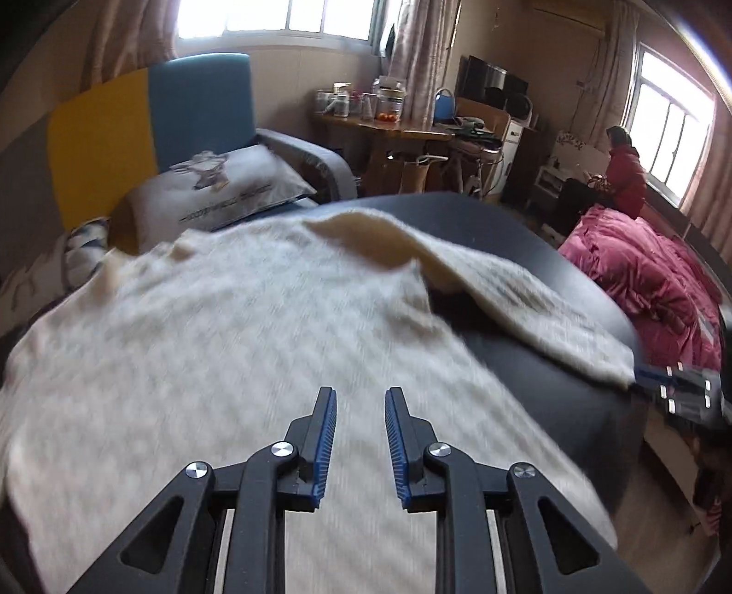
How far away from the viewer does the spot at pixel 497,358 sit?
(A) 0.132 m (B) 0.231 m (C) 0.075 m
(B) 0.231 m
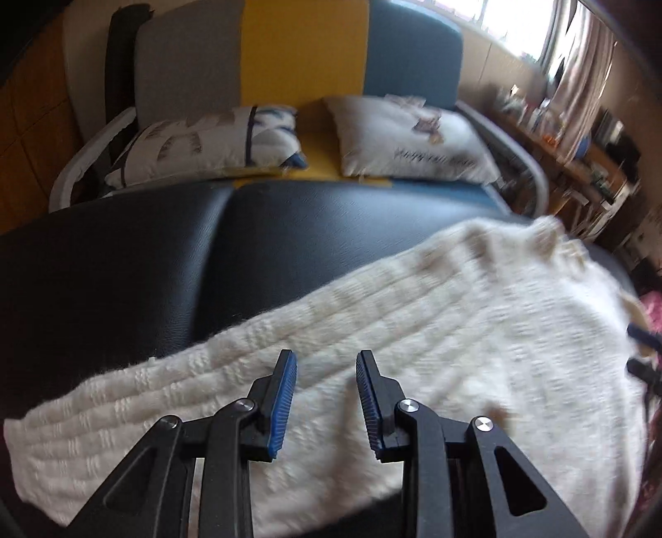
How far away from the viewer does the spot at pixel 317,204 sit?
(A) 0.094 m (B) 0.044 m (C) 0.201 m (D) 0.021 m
(C) 0.201 m
